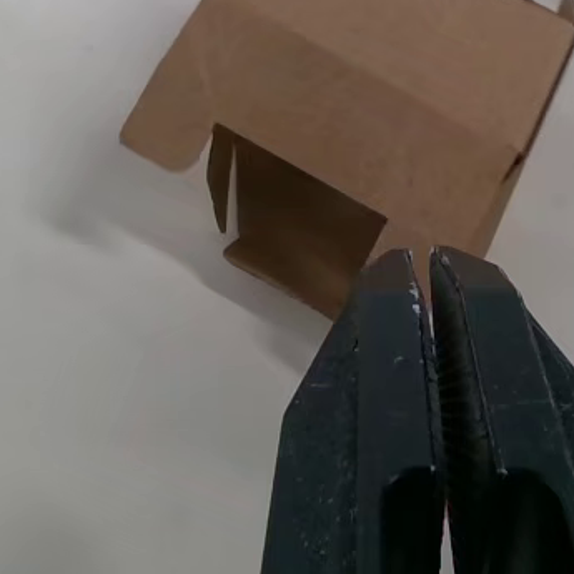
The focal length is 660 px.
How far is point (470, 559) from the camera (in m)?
0.062
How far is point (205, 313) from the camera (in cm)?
20.3
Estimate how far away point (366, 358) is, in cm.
6.8
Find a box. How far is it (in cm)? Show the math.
Pixel: (365, 77)
Edges: (191, 16), (513, 187)
Size in the image = √((513 - 191)² + (187 - 16)²) = 365 px
Real size ≈ 10.4 cm
Distance = focal length × real size / size in the image = 660 × 10.4 / 365 = 18.8 cm
